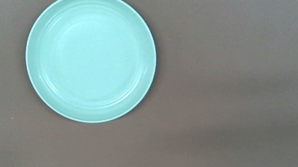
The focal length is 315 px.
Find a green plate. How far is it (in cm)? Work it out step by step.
Pixel: (91, 57)
Opposite edges: (25, 57), (157, 57)
Apparent span = 157 − 25 = 132 px
Actual span ≈ 20.0 cm
Distance from the camera = focal length × actual span / apparent span = 315 × 20.0 / 132 = 47.7 cm
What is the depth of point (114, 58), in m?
0.499
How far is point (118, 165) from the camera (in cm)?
56.3
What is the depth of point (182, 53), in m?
0.503
